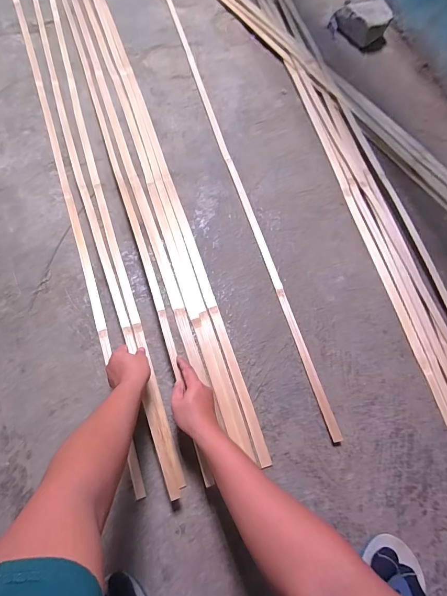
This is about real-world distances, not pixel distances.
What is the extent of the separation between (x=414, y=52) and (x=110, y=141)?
0.98 m

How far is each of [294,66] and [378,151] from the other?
0.40 metres

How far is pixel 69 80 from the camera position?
105.1 centimetres

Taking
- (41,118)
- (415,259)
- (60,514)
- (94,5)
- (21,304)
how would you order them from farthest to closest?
1. (94,5)
2. (41,118)
3. (415,259)
4. (21,304)
5. (60,514)

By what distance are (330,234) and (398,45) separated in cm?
75.1

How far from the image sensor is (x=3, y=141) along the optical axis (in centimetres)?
91.0

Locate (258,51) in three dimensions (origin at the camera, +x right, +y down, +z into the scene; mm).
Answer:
(95, -759, 1180)

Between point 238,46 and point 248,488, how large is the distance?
130.4cm

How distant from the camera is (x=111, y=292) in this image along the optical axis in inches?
27.93

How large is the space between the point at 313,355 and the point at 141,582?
1.806ft

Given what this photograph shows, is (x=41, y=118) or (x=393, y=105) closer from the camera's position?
(x=41, y=118)

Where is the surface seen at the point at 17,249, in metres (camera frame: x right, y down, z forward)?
(-0.509, -0.111, 0.761)

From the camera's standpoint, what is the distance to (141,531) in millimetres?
510

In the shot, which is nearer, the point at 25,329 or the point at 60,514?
the point at 60,514

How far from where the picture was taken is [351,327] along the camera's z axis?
77.3cm

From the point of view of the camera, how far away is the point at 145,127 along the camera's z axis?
0.99m

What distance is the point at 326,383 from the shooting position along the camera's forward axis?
2.289ft

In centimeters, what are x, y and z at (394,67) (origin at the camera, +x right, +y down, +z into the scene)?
(51.1, -68.2, 119.1)

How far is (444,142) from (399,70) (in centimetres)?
30.4

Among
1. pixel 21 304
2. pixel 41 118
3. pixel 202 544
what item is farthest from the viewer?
pixel 41 118

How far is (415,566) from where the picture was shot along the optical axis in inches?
21.16

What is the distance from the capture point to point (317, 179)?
3.147 feet

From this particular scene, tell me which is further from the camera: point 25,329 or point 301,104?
point 301,104
